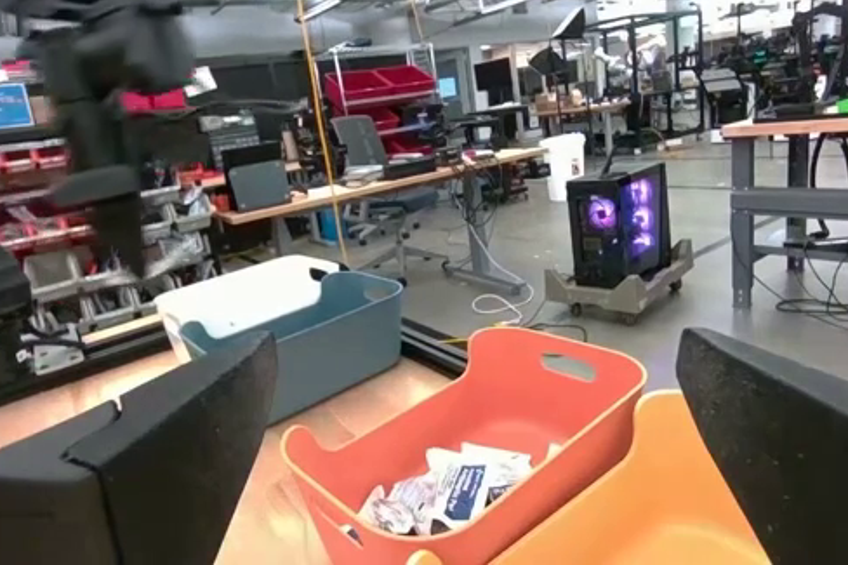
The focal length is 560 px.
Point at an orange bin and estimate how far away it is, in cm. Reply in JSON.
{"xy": [520, 407], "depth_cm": 43.9}
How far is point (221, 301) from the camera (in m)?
0.67
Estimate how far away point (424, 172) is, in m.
2.83
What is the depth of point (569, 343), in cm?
39.8
